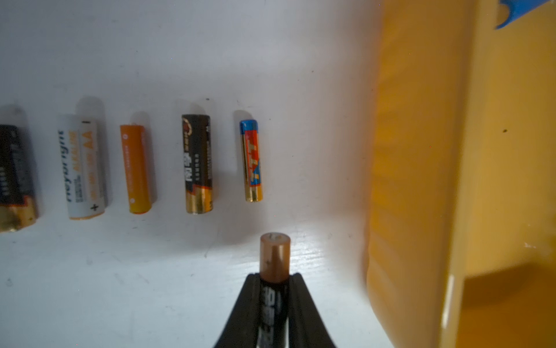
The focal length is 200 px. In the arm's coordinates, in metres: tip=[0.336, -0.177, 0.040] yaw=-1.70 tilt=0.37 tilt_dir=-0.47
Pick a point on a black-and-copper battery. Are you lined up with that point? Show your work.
Black-and-copper battery: pixel (274, 255)
Going straight down, the gripper lands at: (276, 281)
Error right in the picture ≈ -0.002 m
Error up in the picture ≈ 0.019 m
Picture right, in the arm's axes = (cos(yaw), sin(yaw)) = (cos(-1.70), sin(-1.70)) = (-0.129, -0.992)
Picture up, in the arm's axes = (-sin(yaw), cos(yaw)) = (0.992, -0.129)
Move = error right × picture right + error up × picture up = -0.002 × (-0.129, -0.992) + 0.019 × (0.992, -0.129) = (0.019, 0.000) m
New position = tip + move = (0.336, -0.177) + (0.019, 0.000) = (0.355, -0.177) m
Length of the move = √(0.019² + 0.000²) = 0.019 m
Lined up (within 0.02 m)? 0.019 < 0.02, so yes
